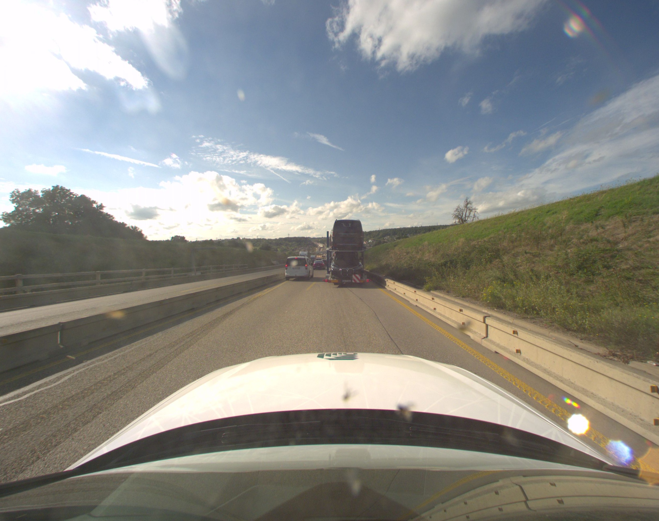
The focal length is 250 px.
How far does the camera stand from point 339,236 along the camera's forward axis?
14.0 meters

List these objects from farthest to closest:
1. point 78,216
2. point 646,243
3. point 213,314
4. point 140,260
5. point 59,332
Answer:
1. point 78,216
2. point 140,260
3. point 646,243
4. point 213,314
5. point 59,332

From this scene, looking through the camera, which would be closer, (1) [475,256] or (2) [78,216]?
(1) [475,256]

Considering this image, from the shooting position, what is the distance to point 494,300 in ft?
23.0

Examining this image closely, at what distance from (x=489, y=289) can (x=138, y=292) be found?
1603 cm

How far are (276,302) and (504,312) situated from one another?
700 centimetres

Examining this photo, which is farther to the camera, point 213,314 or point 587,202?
point 587,202

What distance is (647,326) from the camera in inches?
143

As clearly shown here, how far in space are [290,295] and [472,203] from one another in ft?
262

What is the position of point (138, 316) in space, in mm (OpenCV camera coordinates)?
(-4619, 1339, 5818)

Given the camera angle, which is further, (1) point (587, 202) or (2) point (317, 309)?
(1) point (587, 202)

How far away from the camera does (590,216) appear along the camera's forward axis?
13965 millimetres

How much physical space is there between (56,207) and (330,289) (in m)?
98.9

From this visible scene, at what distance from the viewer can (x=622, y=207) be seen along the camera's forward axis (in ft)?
43.1

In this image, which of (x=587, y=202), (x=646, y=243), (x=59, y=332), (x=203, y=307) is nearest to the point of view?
(x=59, y=332)

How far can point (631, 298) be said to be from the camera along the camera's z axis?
5.13 m

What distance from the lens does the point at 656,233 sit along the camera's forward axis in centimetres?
955

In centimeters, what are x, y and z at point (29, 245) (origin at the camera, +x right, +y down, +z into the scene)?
(-5023, -221, 4062)

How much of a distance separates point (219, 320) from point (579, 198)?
24.0 meters

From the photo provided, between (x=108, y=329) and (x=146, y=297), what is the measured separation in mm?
6580

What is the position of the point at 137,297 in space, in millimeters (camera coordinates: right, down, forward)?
(-8619, 1636, 10808)

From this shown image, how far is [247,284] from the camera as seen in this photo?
499 inches

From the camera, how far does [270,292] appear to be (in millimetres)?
11694
